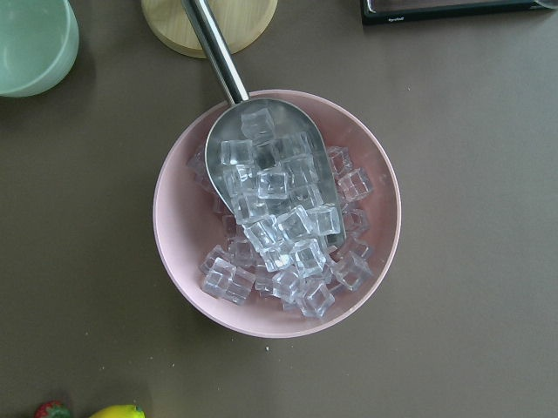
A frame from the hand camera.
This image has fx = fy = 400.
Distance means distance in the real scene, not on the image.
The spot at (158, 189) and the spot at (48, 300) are 20.9 centimeters apart.
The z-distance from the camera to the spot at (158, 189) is 32.8 centimeters.
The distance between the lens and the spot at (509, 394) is 39.3 centimeters.
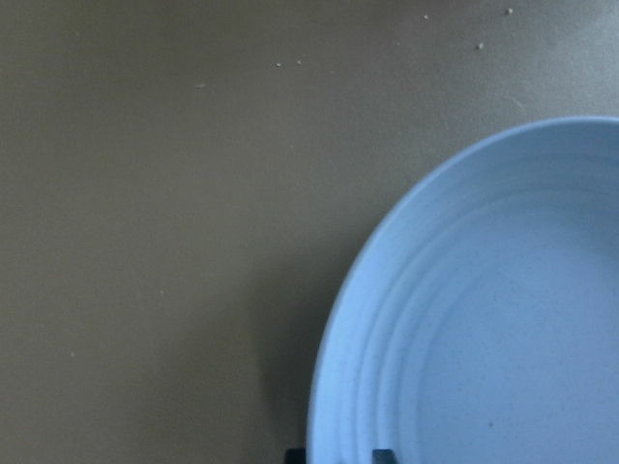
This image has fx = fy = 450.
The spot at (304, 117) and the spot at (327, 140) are 1.3 centimeters apart.
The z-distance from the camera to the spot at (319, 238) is 16.7 centimeters.
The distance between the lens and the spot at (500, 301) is 17.0 centimeters.
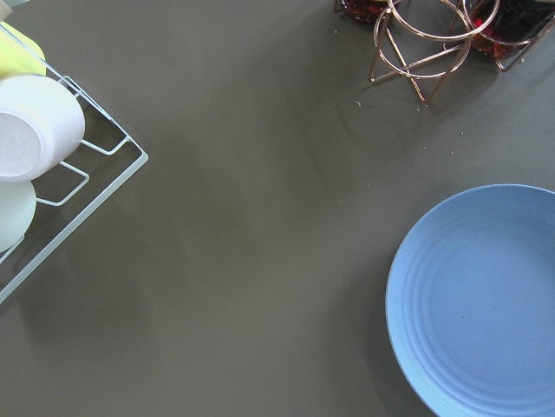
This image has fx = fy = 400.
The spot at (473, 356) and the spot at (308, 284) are 16.1 centimeters apart.
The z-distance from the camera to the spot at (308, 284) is 38.6 centimeters.
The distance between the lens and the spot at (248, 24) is 44.0 centimeters.
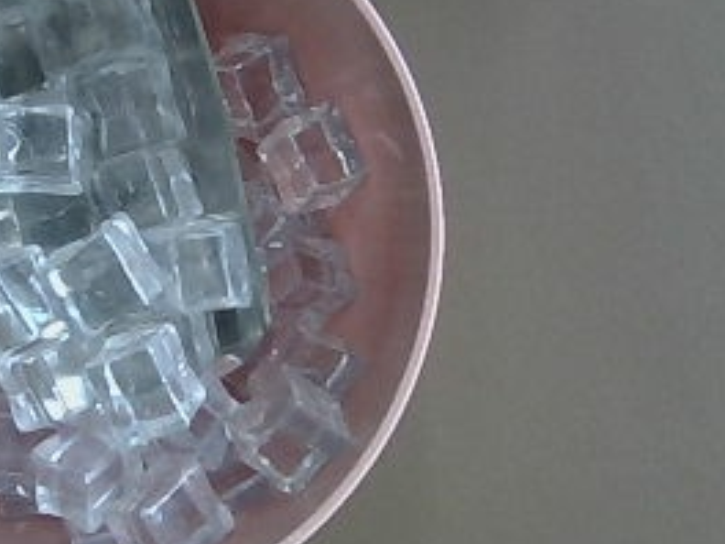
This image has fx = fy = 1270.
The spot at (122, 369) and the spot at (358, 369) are 7.1 centimeters apart.
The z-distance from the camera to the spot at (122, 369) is 30.4 centimeters.
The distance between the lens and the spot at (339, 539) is 40.3 centimeters.
